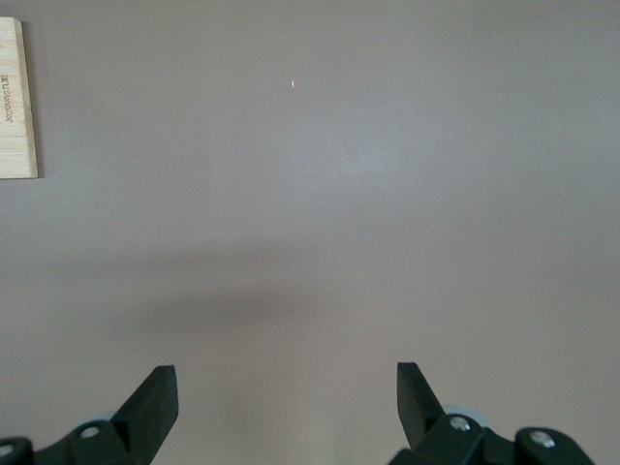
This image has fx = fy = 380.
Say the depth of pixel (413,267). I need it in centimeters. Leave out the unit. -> 62.8
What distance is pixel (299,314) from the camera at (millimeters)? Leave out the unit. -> 629
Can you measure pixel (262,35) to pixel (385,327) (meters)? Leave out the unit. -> 0.519
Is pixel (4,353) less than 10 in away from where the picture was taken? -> no
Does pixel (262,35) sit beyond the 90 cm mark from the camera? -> no
